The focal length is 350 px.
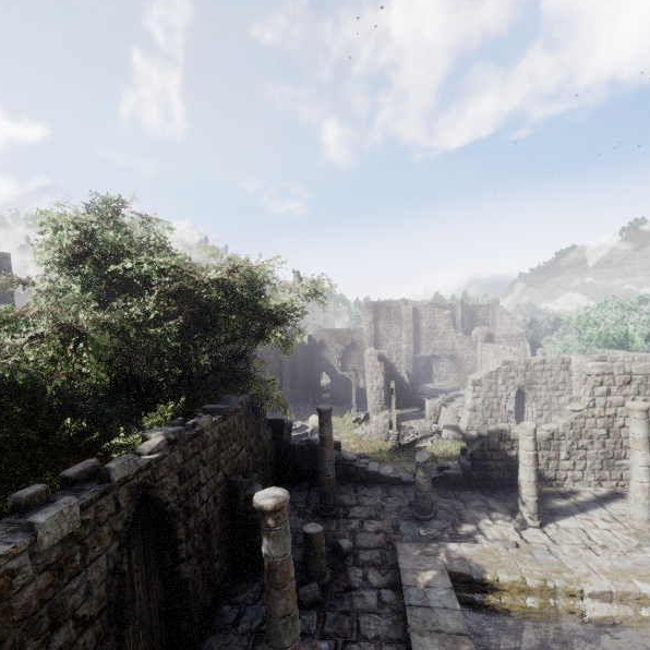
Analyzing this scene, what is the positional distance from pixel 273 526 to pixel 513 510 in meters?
10.9

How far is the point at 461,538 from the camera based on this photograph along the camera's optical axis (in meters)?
11.2

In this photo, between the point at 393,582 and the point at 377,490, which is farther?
the point at 377,490

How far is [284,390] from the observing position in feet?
137

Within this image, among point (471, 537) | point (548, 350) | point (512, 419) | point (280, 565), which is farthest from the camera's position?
point (548, 350)

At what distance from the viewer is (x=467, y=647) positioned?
6993 millimetres

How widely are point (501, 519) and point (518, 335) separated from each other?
124 feet

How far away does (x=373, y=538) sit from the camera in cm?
1136

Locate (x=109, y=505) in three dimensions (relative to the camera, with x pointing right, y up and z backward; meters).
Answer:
(-3.43, -2.89, -5.41)

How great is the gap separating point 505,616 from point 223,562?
7181 mm

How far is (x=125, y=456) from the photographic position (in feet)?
19.6

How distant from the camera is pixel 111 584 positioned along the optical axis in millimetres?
5293

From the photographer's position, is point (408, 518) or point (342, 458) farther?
point (342, 458)

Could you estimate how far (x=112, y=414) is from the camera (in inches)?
417

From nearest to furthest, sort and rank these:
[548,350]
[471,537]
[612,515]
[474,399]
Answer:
[471,537]
[612,515]
[474,399]
[548,350]

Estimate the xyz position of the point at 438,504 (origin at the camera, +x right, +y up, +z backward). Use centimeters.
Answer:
(432, -688, -1332)

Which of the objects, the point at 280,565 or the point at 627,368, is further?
the point at 627,368

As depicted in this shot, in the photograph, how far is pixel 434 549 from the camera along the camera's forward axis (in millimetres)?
10190

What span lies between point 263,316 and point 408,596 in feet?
28.1

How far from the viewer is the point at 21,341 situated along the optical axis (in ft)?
41.6

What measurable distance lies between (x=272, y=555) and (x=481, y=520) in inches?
371

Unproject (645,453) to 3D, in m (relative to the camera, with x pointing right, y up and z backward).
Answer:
(10.25, -4.16, -11.43)

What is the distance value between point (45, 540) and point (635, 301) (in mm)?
57254
